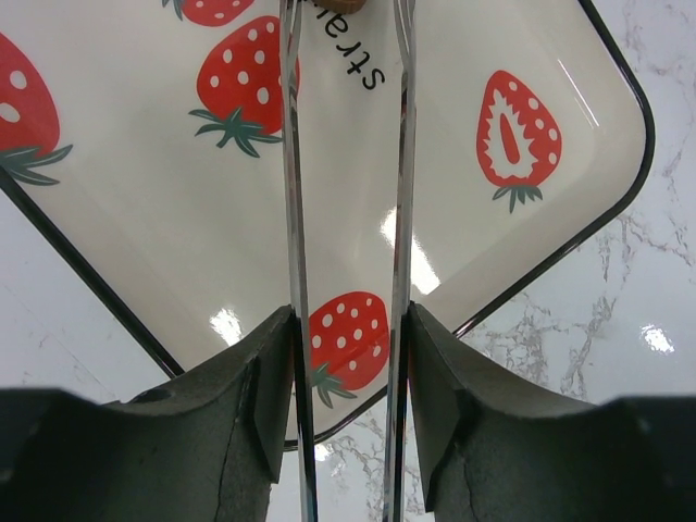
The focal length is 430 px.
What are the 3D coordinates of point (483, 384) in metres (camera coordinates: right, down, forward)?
(0.025, 0.023, 0.081)

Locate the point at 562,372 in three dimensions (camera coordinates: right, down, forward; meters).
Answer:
(0.119, 0.062, 0.241)

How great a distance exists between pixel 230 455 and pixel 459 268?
0.173m

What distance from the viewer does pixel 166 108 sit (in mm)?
197

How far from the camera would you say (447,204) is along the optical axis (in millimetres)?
218

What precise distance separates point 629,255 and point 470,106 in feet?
0.407

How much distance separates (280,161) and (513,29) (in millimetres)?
134

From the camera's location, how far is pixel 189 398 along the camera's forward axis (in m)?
0.072

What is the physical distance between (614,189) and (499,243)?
65mm

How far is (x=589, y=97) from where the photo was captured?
0.719 ft

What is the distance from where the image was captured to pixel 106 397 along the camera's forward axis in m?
0.212

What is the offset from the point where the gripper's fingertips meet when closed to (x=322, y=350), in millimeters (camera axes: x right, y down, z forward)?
(-15, 27, 70)

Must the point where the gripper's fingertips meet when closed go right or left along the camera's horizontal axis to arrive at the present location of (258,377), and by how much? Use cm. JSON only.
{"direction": "left", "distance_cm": 1.8}

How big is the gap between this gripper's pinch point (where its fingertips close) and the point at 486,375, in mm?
69

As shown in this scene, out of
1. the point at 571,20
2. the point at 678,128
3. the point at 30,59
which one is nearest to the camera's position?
the point at 30,59

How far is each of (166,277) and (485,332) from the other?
16.7cm

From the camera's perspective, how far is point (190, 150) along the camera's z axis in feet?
0.659

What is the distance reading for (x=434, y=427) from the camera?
96 mm

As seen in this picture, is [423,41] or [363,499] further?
[363,499]

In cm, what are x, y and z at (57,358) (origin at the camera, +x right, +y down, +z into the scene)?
(-14.6, 4.7, 20.7)

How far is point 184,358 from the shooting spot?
0.205 meters

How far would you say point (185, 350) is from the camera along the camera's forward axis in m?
0.206

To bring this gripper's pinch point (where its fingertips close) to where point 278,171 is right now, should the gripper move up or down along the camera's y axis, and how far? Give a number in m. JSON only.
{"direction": "up", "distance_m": 0.063}

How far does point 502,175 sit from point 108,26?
0.200 metres

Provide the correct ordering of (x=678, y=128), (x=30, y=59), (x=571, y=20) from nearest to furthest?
(x=30, y=59), (x=571, y=20), (x=678, y=128)

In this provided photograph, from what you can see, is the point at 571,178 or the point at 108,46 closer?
the point at 108,46
